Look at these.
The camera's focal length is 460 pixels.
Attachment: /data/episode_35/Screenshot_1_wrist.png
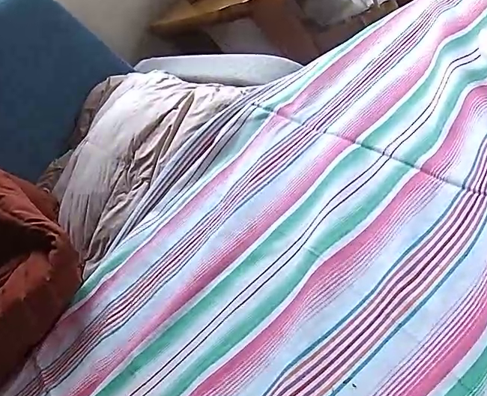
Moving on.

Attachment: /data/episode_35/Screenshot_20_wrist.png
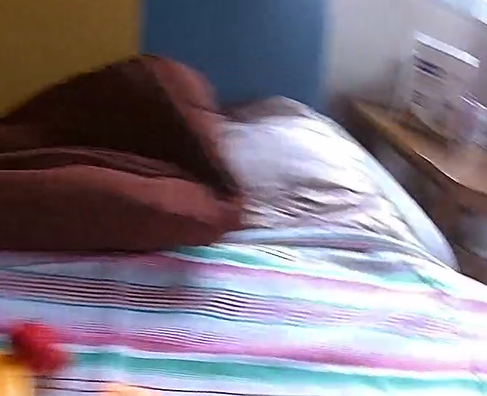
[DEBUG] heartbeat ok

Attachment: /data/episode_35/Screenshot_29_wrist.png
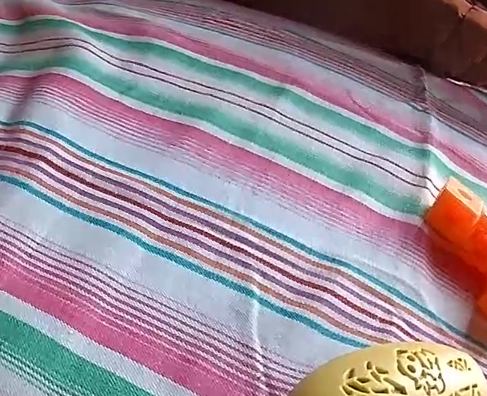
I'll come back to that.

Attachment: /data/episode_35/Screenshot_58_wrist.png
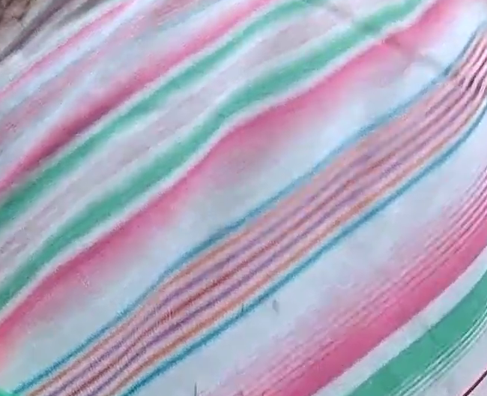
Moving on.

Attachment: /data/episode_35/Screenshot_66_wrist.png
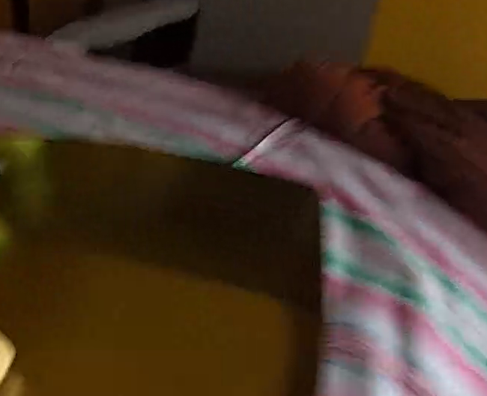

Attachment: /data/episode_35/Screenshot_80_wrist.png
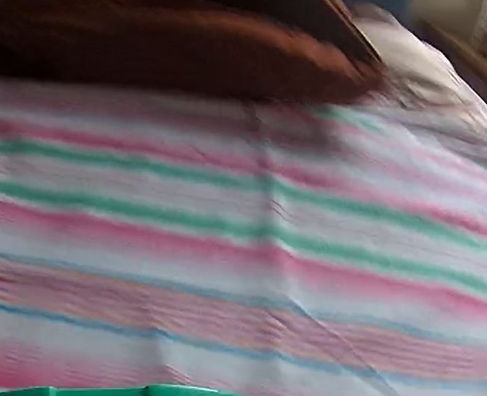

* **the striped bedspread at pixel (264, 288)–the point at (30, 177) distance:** 15.2cm
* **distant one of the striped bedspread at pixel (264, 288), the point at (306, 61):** the point at (306, 61)
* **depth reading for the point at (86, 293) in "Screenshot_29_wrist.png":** 13.8cm
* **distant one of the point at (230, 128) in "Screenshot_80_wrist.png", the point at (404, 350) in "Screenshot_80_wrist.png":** the point at (230, 128) in "Screenshot_80_wrist.png"
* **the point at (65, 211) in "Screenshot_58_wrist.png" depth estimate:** 21.2cm
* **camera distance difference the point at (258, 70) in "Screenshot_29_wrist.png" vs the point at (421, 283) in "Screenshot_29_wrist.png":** 8.6cm
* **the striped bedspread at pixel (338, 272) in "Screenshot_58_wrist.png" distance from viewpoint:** 16.4cm
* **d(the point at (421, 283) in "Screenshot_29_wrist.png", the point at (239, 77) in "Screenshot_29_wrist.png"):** 14.1cm
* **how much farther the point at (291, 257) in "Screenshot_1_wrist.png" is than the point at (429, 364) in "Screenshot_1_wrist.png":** 10.8cm
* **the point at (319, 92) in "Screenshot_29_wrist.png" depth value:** 25.8cm
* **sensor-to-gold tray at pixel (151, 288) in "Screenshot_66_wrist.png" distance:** 25.7cm
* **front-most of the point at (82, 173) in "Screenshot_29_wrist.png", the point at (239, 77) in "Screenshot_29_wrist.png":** the point at (82, 173) in "Screenshot_29_wrist.png"
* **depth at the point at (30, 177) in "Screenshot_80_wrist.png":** 25.8cm
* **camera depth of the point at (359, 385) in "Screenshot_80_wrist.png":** 20.3cm
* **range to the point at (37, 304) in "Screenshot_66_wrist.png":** 23.3cm
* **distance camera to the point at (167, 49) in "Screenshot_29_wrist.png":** 25.9cm
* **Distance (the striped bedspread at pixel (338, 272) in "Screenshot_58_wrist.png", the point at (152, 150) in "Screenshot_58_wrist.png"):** 10.6cm
